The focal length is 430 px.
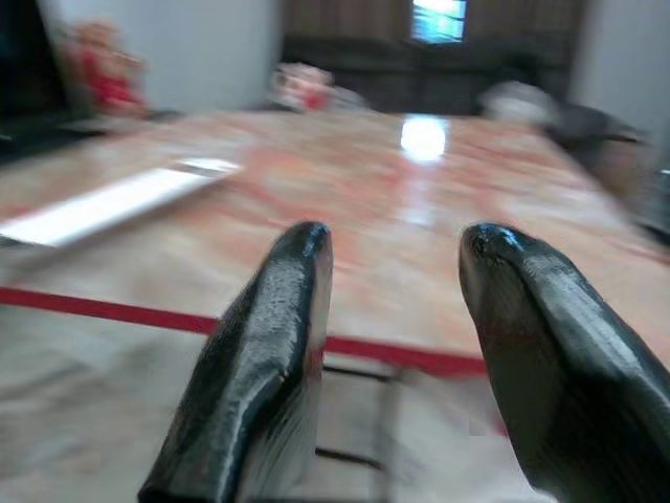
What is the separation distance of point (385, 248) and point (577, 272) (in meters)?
0.353

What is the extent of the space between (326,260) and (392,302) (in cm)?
26.1

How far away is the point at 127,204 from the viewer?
1.445ft

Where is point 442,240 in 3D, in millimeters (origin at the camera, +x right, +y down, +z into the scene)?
(112, -2, 440)

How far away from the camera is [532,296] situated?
0.218ft

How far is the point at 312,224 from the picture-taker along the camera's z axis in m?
0.093

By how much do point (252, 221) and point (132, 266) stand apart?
0.453 ft

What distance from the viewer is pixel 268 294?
0.211 ft

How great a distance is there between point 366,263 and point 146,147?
0.644m

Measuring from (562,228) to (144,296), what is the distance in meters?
0.432

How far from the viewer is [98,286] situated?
1.201 feet

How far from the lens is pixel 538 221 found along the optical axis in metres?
0.488

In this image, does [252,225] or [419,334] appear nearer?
[419,334]

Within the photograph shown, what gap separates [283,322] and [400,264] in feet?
1.122

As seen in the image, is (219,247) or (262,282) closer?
(262,282)

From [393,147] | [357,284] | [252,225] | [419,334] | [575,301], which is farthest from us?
[393,147]

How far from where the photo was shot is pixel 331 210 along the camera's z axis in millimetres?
512

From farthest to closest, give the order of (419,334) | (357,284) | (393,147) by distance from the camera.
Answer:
(393,147) → (357,284) → (419,334)

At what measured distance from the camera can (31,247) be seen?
1.231ft

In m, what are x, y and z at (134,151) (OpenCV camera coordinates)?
(-0.391, -0.177, 0.825)

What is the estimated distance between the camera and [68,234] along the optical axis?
37.4 cm

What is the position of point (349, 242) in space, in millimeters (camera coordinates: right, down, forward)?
(15, 0, 434)

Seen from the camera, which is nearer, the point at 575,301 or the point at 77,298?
the point at 575,301
